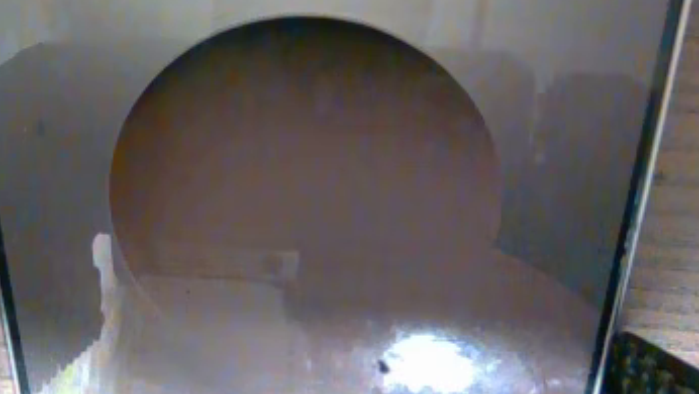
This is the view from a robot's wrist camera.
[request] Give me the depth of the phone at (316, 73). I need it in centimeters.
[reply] 7 centimeters
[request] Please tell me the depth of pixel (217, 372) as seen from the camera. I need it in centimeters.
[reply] 9 centimeters
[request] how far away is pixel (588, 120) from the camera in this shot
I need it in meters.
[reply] 0.08 meters
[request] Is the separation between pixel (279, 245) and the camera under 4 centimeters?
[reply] No
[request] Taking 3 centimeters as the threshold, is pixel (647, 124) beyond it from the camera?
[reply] Yes
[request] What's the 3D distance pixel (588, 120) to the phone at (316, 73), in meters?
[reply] 0.03 meters
